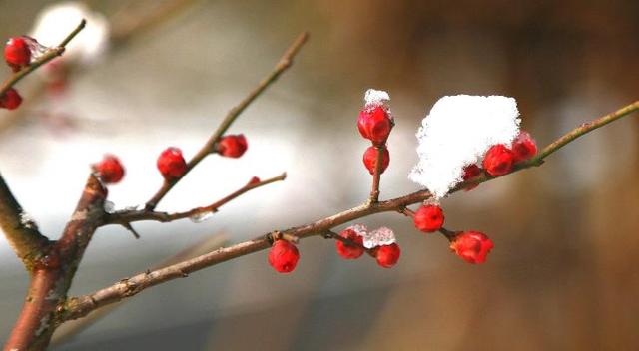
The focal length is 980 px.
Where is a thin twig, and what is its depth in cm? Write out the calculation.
Pixel: (233, 116)
Edges: (149, 209), (307, 34)
Apparent size = √((307 - 149)² + (209 - 34)²) = 236 px
Real size ≈ 4.7 cm
Depth = focal length × real size / apparent size = 980 × 4.7 / 236 = 19.5 cm
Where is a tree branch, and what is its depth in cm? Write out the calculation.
Pixel: (302, 233)
Edges: (58, 317), (637, 106)
Apparent size = √((637 - 58)² + (317 - 106)²) = 616 px
Real size ≈ 11.4 cm
Depth = focal length × real size / apparent size = 980 × 11.4 / 616 = 18.1 cm
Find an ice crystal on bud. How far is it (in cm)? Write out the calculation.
Pixel: (461, 138)
Edges: (412, 180), (507, 97)
Apparent size = √((507 - 412)² + (180 - 97)²) = 126 px
Real size ≈ 2.6 cm
Depth = focal length × real size / apparent size = 980 × 2.6 / 126 = 20.2 cm
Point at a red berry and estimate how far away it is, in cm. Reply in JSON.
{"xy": [472, 246], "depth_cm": 19.7}
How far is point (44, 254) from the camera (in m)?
0.18
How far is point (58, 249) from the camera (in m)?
0.18
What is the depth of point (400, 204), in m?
0.18
